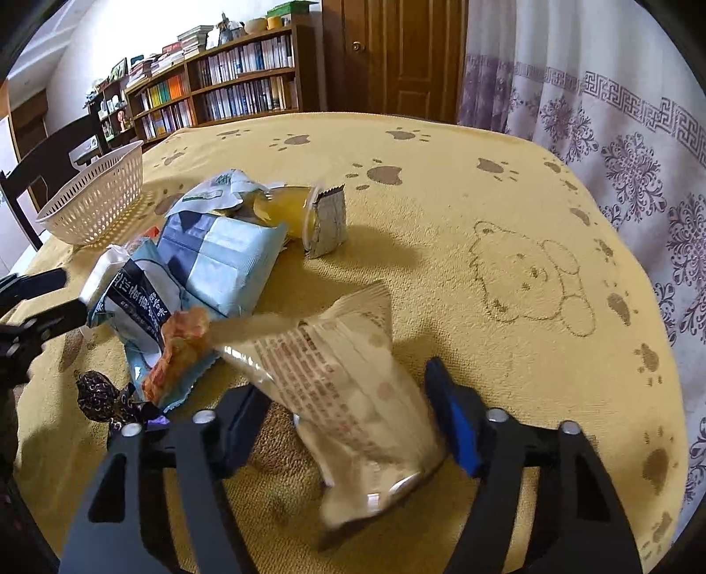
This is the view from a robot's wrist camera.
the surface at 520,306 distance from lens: 14.8 cm
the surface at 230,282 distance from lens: 13.6 cm
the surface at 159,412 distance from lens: 8.5 cm
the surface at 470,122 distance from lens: 100.4 cm
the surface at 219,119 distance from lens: 139.7 cm
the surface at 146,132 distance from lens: 153.0 cm
